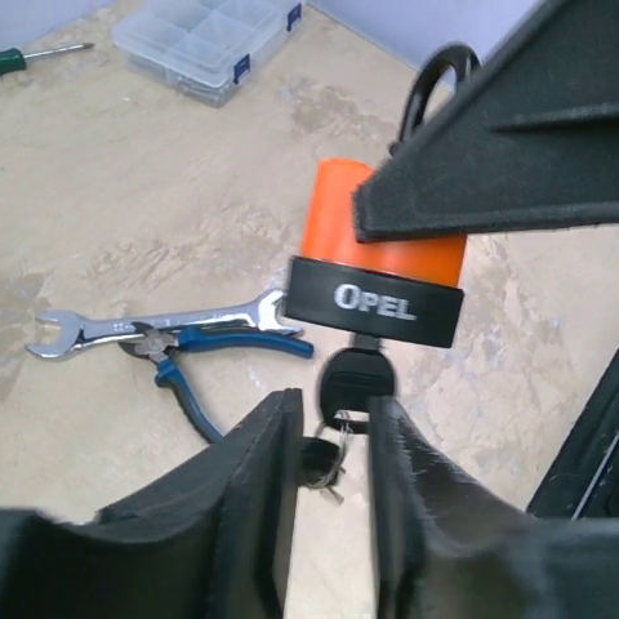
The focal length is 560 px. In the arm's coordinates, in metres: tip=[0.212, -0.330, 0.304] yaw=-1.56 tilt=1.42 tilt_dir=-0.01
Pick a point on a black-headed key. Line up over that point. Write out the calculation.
Black-headed key: pixel (356, 382)
Spot straight below the gripper: (333, 405)
Offset right in the image ~ 0.005 m
Offset up in the image ~ 0.003 m
Image right, in the arm's axes = (cos(yaw), sin(yaw)) = (cos(-1.56), sin(-1.56)) = (0.011, -1.000)
Image up, in the arm's axes = (-sin(yaw), cos(yaw)) = (1.000, 0.011)
Move = offset right * image right + offset up * image up = 0.005 * (0.011, -1.000) + 0.003 * (1.000, 0.011) = (0.003, -0.005) m
New position = tip + move = (0.212, -0.330) + (0.003, -0.005) = (0.215, -0.335) m
Length of the move = sqrt(0.003**2 + (-0.005)**2) = 0.006 m
Lined up before the move (within 0.02 m)? 0.006 < 0.02, so yes
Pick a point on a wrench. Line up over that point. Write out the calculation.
Wrench: pixel (102, 329)
Spot straight below the gripper: (333, 405)
Offset right in the image ~ -0.173 m
Offset up in the image ~ 0.174 m
Image right, in the arm's axes = (cos(yaw), sin(yaw)) = (cos(-1.56), sin(-1.56)) = (0.011, -1.000)
Image up, in the arm's axes = (-sin(yaw), cos(yaw)) = (1.000, 0.011)
Move = offset right * image right + offset up * image up = -0.173 * (0.011, -1.000) + 0.174 * (1.000, 0.011) = (0.172, 0.175) m
New position = tip + move = (0.212, -0.330) + (0.172, 0.175) = (0.384, -0.155) m
Length of the move = sqrt(0.172**2 + 0.175**2) = 0.245 m
Lined up before the move (within 0.02 m)? 0.245 >= 0.02, so no
